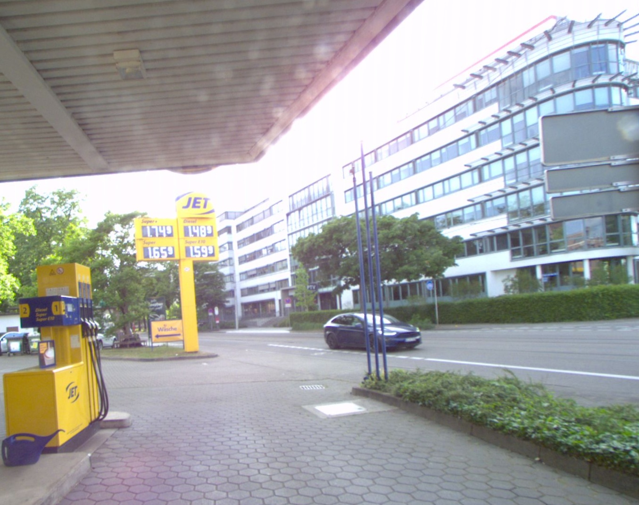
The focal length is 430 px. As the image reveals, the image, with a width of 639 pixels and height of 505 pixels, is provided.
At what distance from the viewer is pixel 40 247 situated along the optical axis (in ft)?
166

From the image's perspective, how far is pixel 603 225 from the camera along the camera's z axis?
24.4 feet

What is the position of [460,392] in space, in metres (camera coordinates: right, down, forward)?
(1.98, 2.07, 6.69)

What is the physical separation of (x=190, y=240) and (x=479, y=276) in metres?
35.6

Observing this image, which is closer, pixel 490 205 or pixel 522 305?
pixel 522 305

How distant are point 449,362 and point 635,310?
1855 centimetres

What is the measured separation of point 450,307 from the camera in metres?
34.5

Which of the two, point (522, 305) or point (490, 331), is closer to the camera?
point (490, 331)

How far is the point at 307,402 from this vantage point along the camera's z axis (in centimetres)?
837

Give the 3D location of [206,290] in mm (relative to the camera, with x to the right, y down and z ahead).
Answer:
(-16741, 5438, 61297)

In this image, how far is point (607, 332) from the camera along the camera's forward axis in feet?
71.7

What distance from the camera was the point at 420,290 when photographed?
54245 millimetres

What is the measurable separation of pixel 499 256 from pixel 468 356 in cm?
2720

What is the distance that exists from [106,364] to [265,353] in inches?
305

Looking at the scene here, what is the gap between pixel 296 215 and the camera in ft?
216

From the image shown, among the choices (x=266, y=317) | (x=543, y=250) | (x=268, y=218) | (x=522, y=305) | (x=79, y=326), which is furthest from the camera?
(x=268, y=218)

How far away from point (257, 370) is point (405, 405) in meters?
8.11

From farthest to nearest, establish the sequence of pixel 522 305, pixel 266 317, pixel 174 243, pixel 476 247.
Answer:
pixel 266 317 > pixel 476 247 > pixel 522 305 > pixel 174 243

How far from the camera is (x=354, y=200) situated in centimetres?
890

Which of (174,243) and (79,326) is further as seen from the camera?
(174,243)

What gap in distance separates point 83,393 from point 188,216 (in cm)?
1619

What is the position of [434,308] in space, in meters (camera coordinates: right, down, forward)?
(8.37, 4.48, 35.68)

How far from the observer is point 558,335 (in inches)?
856
